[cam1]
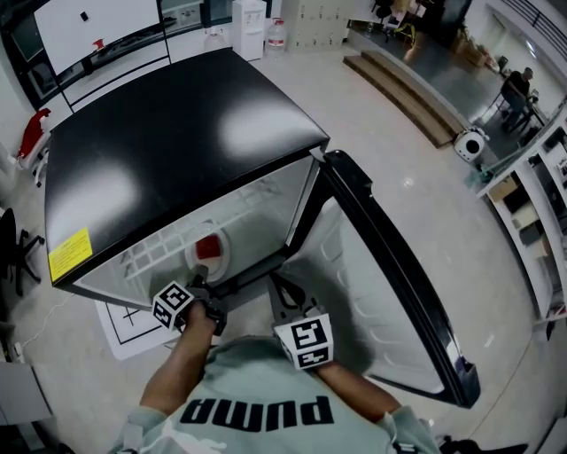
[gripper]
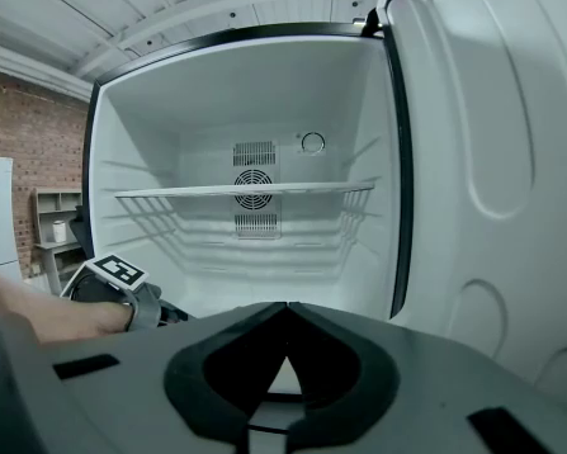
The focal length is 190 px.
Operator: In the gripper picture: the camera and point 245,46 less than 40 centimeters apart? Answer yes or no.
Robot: Yes
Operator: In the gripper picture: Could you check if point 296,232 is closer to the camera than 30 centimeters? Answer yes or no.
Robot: No
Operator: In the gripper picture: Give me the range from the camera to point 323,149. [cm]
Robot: 35.9
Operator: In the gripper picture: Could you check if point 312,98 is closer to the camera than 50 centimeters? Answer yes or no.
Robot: Yes
